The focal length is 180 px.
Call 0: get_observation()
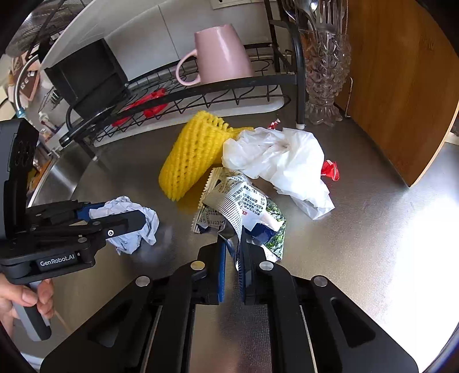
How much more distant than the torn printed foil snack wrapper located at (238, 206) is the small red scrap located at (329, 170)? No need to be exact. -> 3cm farther.
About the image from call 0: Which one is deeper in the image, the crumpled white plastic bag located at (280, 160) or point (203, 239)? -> The more distant is point (203, 239).
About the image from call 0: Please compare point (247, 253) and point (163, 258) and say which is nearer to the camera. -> Going with point (247, 253).
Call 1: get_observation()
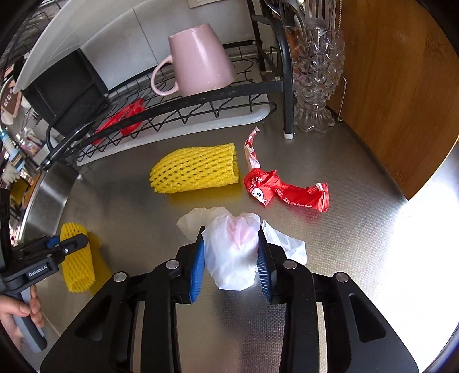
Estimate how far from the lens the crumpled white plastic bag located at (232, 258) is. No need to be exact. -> Maybe 10cm.
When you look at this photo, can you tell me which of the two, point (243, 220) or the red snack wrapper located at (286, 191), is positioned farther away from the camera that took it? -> The red snack wrapper located at (286, 191) is the farther one.
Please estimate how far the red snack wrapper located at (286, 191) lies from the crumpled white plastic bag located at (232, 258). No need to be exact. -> Best guess: 8cm.
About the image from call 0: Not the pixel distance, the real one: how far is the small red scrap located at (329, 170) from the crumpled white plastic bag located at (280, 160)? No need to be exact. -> Estimated: 6cm.
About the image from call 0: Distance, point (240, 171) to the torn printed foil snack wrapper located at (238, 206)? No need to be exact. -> Roughly 3cm in a straight line.
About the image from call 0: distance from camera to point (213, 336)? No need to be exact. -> Depth: 10cm.
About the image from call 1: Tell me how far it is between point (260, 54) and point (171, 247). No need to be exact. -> Roughly 37cm in a straight line.
